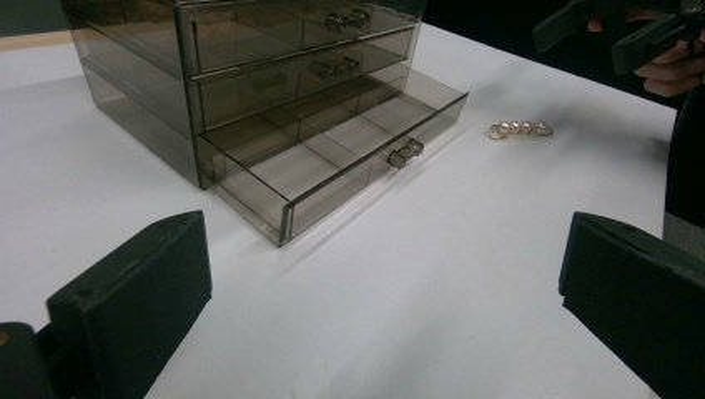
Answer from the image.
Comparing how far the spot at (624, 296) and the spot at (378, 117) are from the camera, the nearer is the spot at (624, 296).
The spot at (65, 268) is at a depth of 6.7 inches.
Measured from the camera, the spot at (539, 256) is 9.0 inches away.
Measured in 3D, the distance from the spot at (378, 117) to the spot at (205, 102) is 6.6 inches.
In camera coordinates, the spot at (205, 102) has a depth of 7.6 inches.
